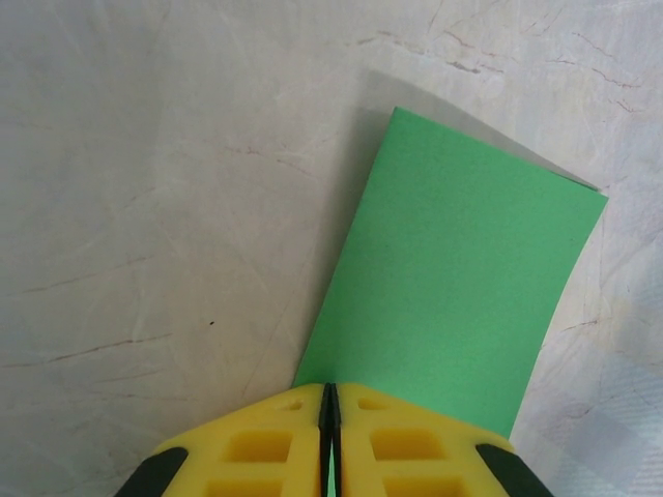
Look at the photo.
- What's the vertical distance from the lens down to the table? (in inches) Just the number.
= 2.6
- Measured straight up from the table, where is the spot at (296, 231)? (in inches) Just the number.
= 0.0
